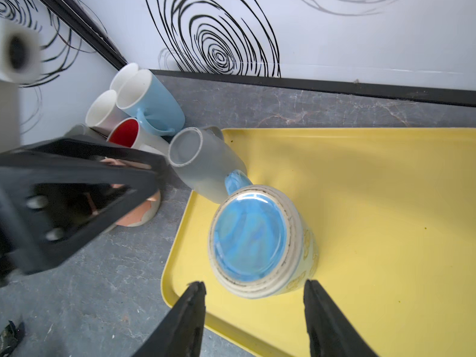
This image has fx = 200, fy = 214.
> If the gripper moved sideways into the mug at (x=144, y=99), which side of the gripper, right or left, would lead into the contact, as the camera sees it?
Left
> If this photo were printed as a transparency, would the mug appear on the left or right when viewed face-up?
Left
